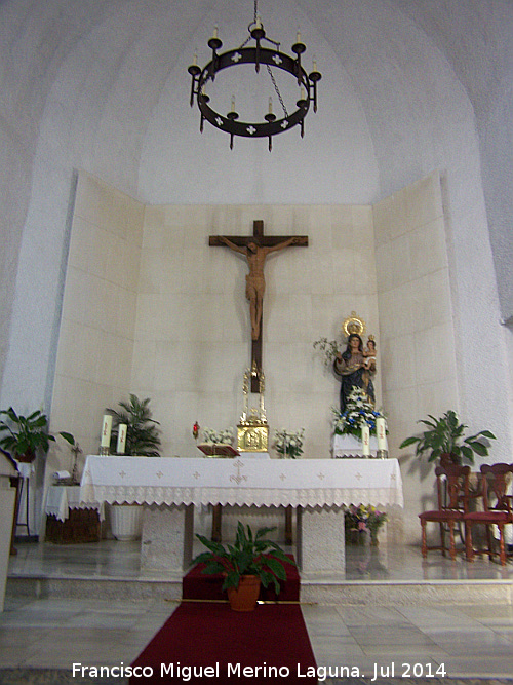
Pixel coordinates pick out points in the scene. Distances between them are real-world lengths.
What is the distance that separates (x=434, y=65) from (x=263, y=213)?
3516 millimetres

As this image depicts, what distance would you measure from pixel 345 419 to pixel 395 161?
15.6ft

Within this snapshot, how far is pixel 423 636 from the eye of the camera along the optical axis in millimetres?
3379

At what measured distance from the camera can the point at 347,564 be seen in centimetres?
539

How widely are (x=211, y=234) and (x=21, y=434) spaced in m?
4.49

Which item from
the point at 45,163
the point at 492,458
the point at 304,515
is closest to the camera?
the point at 304,515

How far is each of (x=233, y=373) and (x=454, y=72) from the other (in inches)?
225

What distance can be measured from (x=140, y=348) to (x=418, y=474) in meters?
4.69

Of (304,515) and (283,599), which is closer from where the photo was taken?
(283,599)

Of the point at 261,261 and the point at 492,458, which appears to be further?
the point at 261,261

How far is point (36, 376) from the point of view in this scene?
745 centimetres

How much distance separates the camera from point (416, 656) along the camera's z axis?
9.74 feet

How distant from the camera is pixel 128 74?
9.10m

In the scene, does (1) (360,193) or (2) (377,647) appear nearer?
(2) (377,647)

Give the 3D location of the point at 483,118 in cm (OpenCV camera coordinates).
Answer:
(326, -321, 764)

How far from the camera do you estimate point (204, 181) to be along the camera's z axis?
9.55m

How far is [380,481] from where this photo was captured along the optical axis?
15.3 ft

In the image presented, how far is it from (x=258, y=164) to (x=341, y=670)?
27.6ft

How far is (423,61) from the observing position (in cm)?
846

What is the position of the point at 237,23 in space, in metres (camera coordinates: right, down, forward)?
(-0.34, -5.73, 9.57)

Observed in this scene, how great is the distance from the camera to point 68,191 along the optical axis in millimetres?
8336

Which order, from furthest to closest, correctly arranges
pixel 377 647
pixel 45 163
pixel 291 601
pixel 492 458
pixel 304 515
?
pixel 45 163 > pixel 492 458 > pixel 304 515 > pixel 291 601 > pixel 377 647

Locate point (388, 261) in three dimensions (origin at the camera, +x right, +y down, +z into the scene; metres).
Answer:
(2.16, -1.33, 8.72)
